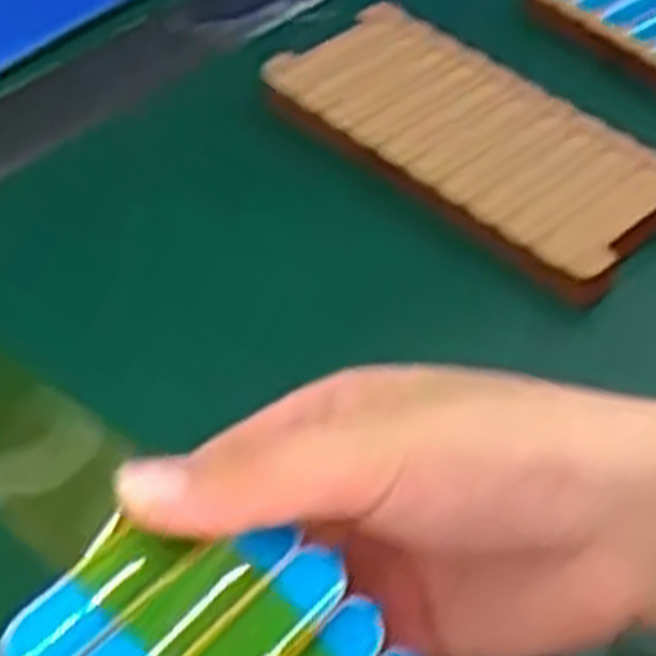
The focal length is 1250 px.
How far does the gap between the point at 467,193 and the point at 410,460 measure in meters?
0.203

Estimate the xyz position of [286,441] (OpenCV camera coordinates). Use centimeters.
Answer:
(-0.9, 2.5, 28.2)

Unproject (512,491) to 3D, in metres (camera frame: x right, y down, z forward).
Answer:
(0.041, 0.036, 0.271)

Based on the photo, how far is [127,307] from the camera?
1.716 ft

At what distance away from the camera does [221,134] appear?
0.507 meters

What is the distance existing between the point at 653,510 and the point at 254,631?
93mm

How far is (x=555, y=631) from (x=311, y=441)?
0.075 metres

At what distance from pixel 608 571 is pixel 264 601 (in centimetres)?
7.8

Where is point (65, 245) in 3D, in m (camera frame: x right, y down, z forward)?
(-0.105, -0.033, 0.515)

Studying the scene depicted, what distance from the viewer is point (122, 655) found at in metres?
0.262

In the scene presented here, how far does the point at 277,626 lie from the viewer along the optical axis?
271 mm

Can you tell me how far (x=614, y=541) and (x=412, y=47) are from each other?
0.302m

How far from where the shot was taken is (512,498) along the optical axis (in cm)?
27.1

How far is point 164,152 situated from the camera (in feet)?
1.652

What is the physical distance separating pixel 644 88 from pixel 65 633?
1.194ft

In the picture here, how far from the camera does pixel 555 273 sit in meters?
0.436

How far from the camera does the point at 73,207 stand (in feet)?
1.671

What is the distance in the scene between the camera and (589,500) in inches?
10.75
